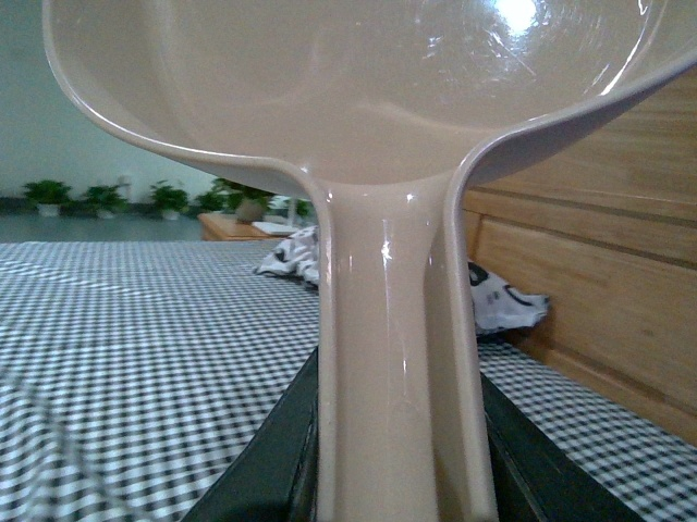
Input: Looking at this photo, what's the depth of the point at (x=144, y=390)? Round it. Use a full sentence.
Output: The point at (x=144, y=390) sits 0.59 meters from the camera.
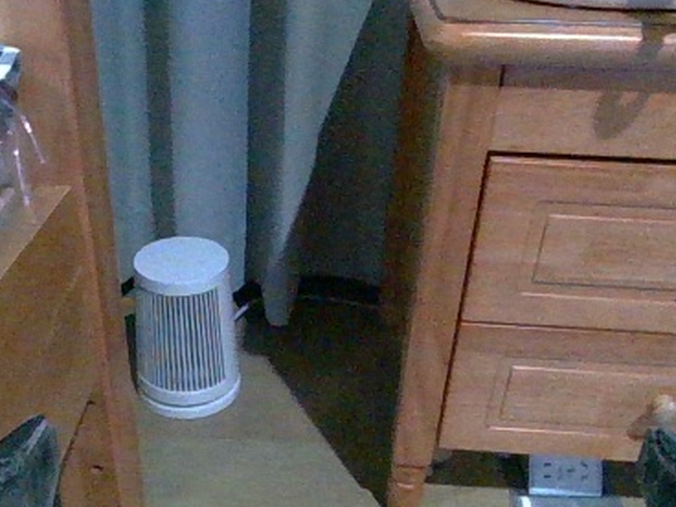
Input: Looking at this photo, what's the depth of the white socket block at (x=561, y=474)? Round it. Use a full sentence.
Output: The white socket block at (x=561, y=474) sits 0.81 meters from the camera.
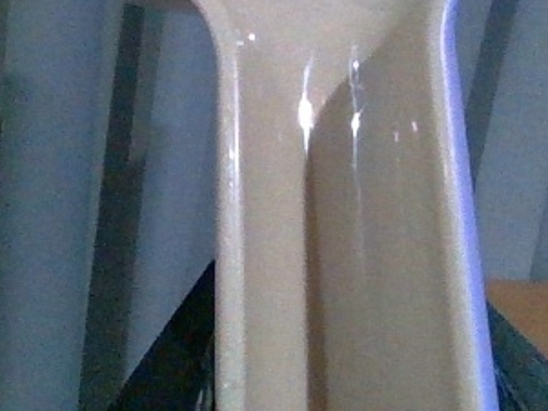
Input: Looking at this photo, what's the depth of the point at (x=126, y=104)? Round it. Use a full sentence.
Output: The point at (x=126, y=104) sits 0.69 meters from the camera.
